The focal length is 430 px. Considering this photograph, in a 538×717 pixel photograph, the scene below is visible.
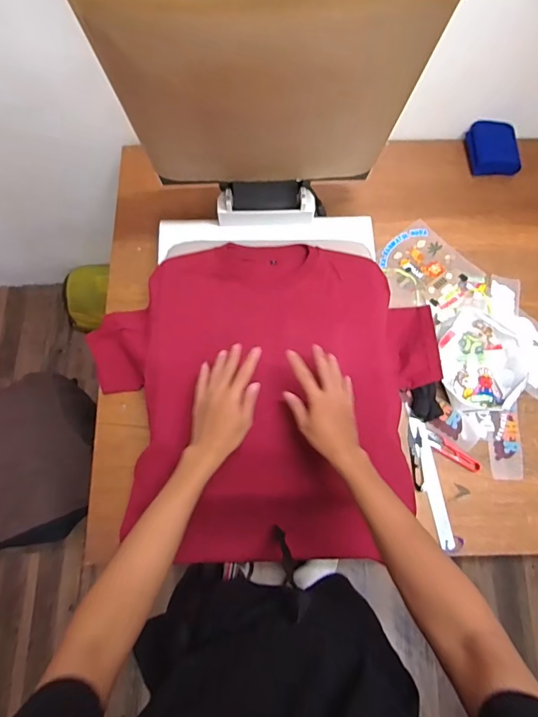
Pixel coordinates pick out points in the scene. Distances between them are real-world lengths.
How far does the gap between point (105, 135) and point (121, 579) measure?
1.637 m

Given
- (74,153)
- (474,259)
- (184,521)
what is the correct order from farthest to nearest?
(74,153), (474,259), (184,521)

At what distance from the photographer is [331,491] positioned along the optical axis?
2.464ft

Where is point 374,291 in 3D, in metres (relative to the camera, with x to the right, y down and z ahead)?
(0.195, -0.123, 0.792)

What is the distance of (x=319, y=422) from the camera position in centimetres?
62.5

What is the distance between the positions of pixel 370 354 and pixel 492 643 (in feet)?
1.423

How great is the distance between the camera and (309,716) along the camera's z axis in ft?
1.094

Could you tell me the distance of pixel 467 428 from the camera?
2.711ft

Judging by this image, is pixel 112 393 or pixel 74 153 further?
pixel 74 153

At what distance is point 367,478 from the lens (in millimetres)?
565

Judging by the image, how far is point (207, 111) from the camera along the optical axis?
634 mm

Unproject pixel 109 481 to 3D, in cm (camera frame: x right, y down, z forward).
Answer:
(-29.6, 23.0, 80.0)

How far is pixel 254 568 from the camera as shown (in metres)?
1.485

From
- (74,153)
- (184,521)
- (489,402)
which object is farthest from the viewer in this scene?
(74,153)

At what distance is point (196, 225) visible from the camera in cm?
87.8

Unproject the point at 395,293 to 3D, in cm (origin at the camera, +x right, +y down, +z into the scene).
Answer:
(26.8, -13.7, 90.6)

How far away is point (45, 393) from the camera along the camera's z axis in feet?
3.532

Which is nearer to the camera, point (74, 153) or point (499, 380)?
point (499, 380)

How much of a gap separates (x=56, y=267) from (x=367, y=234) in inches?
56.84

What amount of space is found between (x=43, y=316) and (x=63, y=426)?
32.52 inches

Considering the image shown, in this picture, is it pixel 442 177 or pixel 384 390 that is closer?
pixel 384 390

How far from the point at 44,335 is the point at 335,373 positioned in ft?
4.664

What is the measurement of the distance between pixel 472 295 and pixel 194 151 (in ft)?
2.015
